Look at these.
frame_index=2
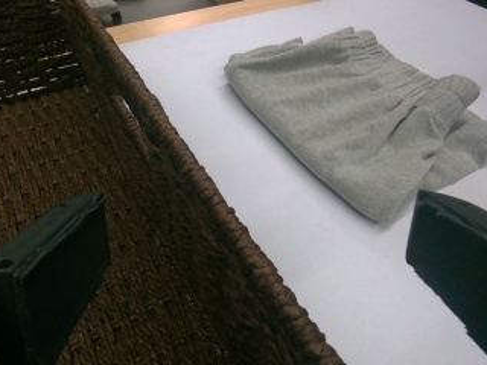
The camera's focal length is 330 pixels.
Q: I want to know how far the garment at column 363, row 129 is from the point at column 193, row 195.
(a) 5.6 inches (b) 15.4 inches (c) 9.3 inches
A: (c)
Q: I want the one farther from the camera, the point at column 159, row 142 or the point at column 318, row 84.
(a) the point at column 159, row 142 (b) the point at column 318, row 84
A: (b)
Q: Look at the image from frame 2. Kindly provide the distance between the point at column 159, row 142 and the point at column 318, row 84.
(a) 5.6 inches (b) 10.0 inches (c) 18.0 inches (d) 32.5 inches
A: (b)
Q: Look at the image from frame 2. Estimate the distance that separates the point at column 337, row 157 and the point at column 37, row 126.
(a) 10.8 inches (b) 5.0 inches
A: (a)
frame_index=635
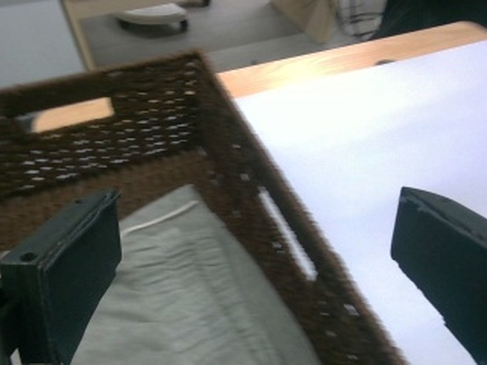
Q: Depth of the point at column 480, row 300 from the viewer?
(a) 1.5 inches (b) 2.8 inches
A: (b)
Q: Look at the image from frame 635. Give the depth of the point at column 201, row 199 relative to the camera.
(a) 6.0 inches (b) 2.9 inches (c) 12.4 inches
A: (c)
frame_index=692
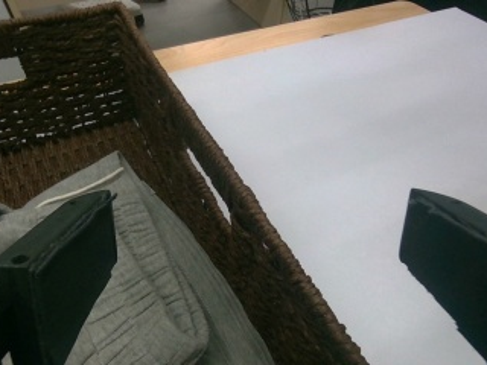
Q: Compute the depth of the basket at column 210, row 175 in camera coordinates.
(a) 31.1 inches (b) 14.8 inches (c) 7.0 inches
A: (c)
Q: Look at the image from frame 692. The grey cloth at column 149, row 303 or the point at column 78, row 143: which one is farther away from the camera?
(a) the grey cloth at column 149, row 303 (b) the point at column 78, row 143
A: (b)
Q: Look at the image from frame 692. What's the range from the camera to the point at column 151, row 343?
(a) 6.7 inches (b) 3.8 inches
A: (a)
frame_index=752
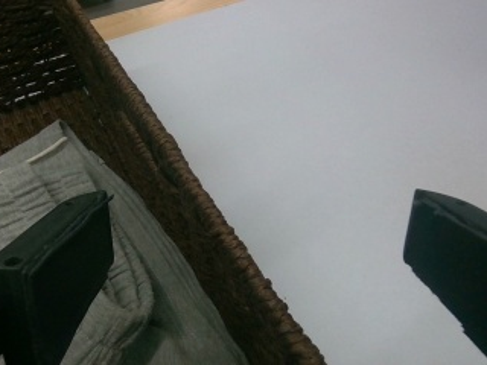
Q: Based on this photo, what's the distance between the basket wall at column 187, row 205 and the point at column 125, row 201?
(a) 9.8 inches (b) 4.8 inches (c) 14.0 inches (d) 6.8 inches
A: (b)
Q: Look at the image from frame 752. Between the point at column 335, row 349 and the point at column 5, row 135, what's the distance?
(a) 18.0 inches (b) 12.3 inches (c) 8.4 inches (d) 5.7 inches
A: (b)
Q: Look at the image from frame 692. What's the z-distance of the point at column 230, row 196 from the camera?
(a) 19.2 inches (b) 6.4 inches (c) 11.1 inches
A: (b)
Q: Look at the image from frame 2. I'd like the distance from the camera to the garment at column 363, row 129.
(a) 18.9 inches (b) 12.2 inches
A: (b)
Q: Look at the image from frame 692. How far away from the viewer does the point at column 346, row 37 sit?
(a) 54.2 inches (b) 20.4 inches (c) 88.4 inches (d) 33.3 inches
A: (b)
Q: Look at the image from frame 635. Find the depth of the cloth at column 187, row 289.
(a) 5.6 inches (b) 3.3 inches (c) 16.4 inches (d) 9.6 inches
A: (d)
